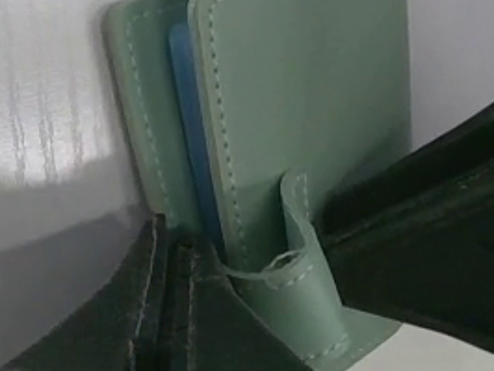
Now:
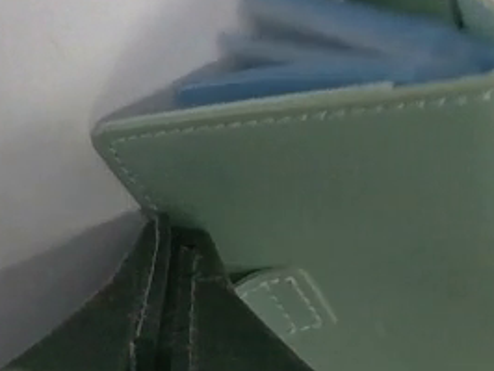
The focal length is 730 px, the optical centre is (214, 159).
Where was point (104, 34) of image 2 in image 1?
hidden
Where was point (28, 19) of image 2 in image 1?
hidden
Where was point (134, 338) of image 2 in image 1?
on the gripper
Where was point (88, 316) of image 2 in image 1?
on the gripper
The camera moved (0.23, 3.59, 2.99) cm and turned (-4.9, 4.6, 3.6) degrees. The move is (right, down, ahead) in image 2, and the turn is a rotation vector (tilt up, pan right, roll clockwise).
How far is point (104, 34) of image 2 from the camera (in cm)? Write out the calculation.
Same point in image 1: hidden, so can't triangulate
Estimated depth ≈ 13.4 cm
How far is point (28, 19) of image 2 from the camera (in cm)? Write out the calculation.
Same point in image 1: hidden, so can't triangulate
Estimated depth ≈ 12.3 cm
